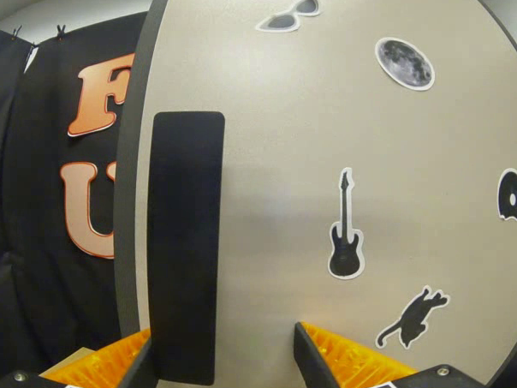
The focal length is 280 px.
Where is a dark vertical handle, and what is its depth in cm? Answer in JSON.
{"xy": [186, 140], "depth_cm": 10.8}
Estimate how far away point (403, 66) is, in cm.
13.1
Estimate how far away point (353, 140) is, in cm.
13.8
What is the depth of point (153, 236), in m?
0.112
